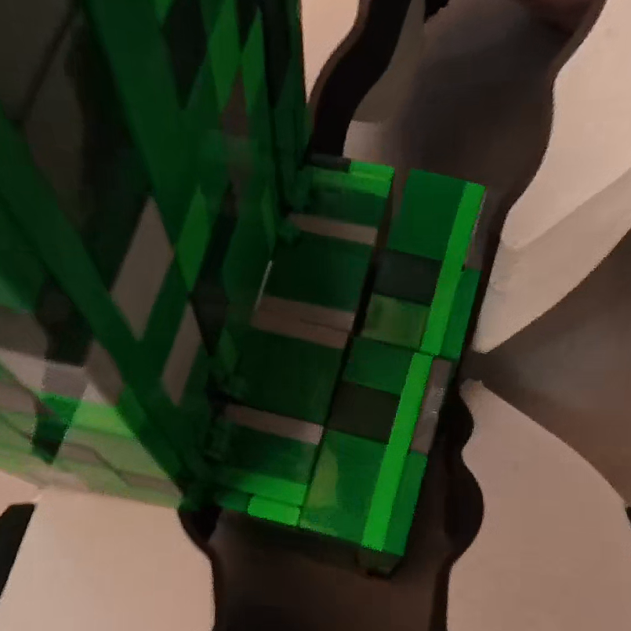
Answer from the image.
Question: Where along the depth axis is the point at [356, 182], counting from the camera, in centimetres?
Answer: 11.4 cm

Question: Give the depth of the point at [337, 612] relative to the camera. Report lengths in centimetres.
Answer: 12.6 cm

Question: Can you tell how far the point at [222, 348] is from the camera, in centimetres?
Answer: 8.9 cm

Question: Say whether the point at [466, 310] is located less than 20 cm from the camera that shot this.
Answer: Yes

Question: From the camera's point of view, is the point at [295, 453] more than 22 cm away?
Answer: No

